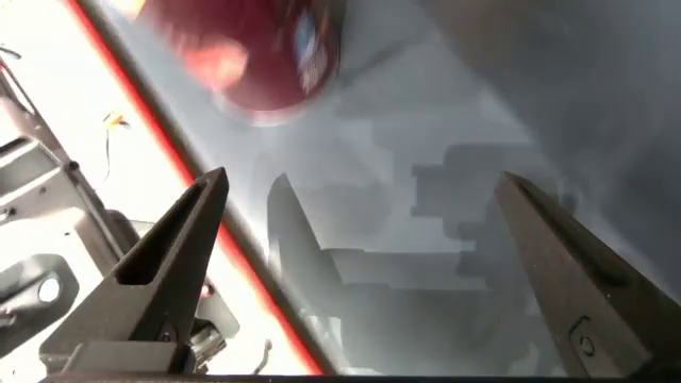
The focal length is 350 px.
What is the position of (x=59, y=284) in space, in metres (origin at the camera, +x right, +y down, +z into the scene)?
(-0.241, 0.081, 0.298)

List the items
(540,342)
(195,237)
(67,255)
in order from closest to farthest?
1. (195,237)
2. (540,342)
3. (67,255)

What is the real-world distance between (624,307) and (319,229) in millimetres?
119

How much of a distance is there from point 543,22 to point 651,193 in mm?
99

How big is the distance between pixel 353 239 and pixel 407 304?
38mm

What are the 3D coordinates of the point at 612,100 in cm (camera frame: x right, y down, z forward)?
(13.6, -4.5, 17.2)

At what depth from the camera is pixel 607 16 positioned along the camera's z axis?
179 millimetres

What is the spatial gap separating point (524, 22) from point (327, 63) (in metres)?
0.106

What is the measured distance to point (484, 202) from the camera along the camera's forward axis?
6.57 inches

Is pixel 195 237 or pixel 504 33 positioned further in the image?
pixel 504 33

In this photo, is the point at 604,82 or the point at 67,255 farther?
the point at 67,255

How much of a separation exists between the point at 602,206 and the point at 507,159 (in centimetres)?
4.9

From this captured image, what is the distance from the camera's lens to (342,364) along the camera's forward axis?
0.514 ft

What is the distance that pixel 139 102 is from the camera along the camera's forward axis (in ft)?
0.597

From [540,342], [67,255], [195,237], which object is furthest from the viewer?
[67,255]

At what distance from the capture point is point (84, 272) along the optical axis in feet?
0.974

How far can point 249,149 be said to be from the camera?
177 mm

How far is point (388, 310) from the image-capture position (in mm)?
161

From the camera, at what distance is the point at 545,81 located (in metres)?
0.175

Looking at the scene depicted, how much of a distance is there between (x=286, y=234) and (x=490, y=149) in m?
0.108

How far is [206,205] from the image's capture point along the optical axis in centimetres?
10.3

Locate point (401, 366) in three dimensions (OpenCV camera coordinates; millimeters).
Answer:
(28, 79, 156)

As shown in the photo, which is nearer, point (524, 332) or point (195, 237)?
point (195, 237)
